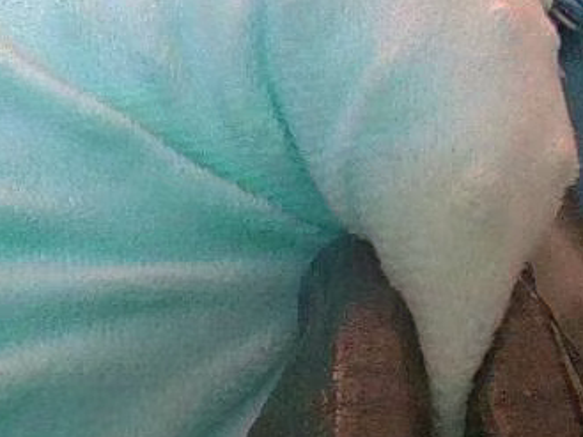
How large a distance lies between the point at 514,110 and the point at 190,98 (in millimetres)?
46

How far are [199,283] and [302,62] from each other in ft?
0.10

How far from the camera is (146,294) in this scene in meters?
0.09

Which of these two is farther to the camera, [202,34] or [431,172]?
[202,34]

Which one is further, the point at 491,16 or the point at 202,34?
the point at 202,34

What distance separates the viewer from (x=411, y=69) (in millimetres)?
77

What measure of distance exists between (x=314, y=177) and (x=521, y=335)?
0.03m

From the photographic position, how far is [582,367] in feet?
0.21

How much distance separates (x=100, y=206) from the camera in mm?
99

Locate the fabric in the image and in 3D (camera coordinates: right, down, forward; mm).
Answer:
[442,179], at (15, -4, 70)

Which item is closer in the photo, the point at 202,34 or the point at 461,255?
the point at 461,255

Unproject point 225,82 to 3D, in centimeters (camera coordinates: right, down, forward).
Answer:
(-0.9, -1.8, 9.7)

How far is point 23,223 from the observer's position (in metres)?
0.10

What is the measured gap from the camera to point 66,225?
9.8 cm

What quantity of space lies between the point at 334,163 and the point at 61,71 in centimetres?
4.9

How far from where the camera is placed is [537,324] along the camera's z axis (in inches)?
2.58

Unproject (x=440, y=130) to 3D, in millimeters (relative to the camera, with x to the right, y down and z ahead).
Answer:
(15, -9, 72)

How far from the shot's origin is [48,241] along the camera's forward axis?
9.8 centimetres
